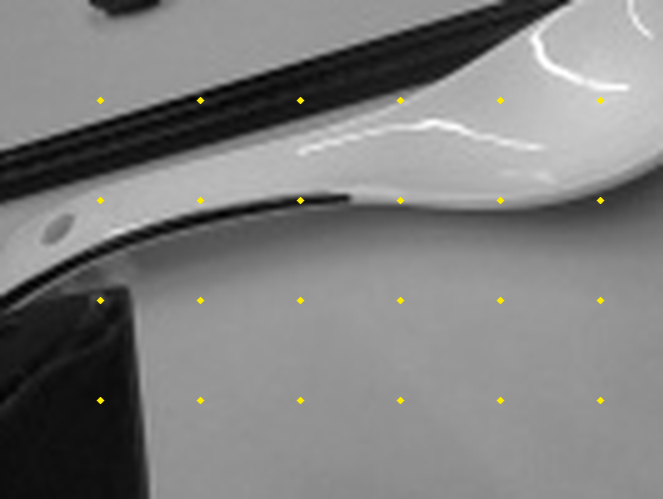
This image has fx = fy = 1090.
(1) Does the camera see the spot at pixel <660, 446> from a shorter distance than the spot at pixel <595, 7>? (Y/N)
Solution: Y
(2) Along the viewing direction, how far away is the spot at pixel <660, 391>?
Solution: 0.144 m
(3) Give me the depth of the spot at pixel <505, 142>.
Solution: 0.169 m
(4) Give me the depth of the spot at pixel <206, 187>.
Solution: 0.178 m
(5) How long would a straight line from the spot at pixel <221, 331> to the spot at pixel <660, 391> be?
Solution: 0.070 m
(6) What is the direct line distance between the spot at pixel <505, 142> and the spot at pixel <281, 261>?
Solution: 0.042 m
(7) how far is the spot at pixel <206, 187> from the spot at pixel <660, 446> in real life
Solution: 0.082 m
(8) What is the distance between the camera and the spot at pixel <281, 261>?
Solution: 0.182 m
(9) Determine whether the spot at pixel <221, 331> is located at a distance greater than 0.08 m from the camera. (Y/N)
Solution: Y
